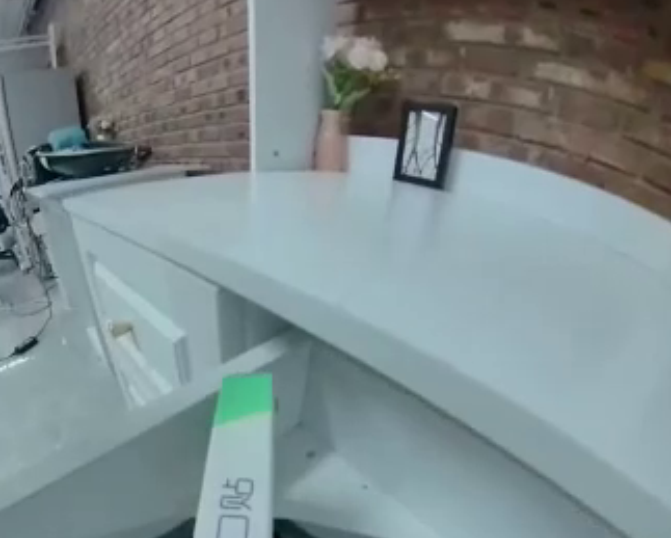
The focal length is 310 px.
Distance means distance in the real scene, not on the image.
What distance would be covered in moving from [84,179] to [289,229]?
1.212 meters

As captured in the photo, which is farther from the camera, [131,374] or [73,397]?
[73,397]

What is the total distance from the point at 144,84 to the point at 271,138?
126.8 cm

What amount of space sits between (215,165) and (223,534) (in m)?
1.331

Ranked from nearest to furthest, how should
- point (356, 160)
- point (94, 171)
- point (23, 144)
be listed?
1. point (356, 160)
2. point (94, 171)
3. point (23, 144)

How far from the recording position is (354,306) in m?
0.116

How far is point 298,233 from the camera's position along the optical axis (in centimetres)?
20.4

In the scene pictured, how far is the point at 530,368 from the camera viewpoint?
100mm

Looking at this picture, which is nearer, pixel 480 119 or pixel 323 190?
pixel 323 190

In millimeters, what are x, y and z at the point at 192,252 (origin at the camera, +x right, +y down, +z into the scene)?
(-79, -12, 168)

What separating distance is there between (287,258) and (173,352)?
143 mm

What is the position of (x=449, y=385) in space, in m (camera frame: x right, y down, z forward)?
(0.035, 0.032, 0.091)

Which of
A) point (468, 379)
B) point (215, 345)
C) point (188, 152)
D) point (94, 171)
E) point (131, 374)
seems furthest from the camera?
point (188, 152)

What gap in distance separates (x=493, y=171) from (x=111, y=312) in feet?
2.232

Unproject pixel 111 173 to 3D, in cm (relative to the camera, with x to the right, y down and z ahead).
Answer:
(-81.6, -42.2, 103.9)

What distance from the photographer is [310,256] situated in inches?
6.45

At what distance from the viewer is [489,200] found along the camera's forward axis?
2.040 feet

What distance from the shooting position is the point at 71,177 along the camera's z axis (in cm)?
97.9

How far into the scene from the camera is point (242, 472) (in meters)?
0.084

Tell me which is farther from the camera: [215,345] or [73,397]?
[73,397]

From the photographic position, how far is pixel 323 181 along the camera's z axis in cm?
53.7

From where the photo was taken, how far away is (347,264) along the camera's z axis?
159 millimetres

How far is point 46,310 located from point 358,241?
204.3 cm
